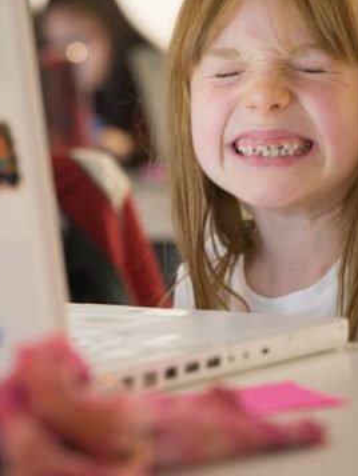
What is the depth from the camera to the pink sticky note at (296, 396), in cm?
143.8
